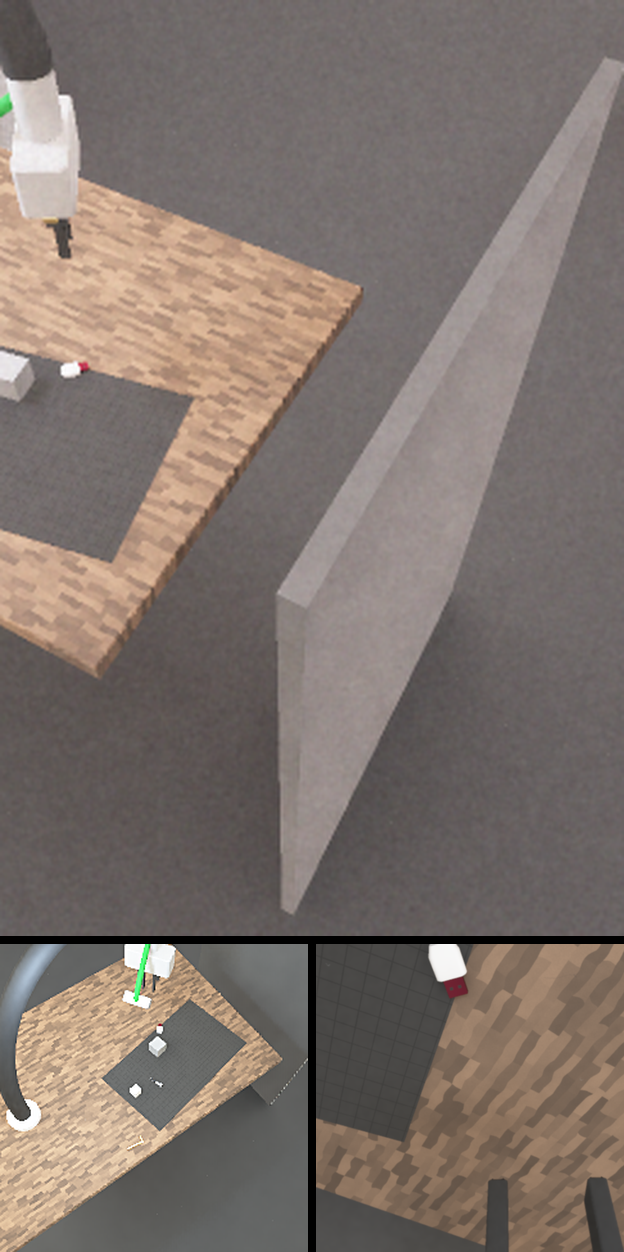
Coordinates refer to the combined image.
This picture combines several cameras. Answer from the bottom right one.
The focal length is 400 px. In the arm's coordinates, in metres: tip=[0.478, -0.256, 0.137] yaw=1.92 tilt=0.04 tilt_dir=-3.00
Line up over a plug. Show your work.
Plug: pixel (449, 968)
Where the gripper would land: (525, 991)
Offset right in the image ≈ -0.044 m
Offset up in the image ≈ 0.019 m
Image right, in the arm's axes = (cos(yaw), sin(yaw)) = (cos(1.92), sin(1.92)) = (-0.342, 0.940)
Image up, in the arm's axes = (-sin(yaw), cos(yaw)) = (-0.940, -0.342)
Move = offset right × image right + offset up × image up = -0.044 × (-0.342, 0.940) + 0.019 × (-0.940, -0.342) = (-0.003, -0.048) m
New position = tip + move = (0.478, -0.256) + (-0.003, -0.048) = (0.475, -0.304) m
Length of the move = √((-0.003)² + (-0.048)²) = 0.048 m
Lined up before moving (within 0.02 m)? 0.048 ≥ 0.02, so no
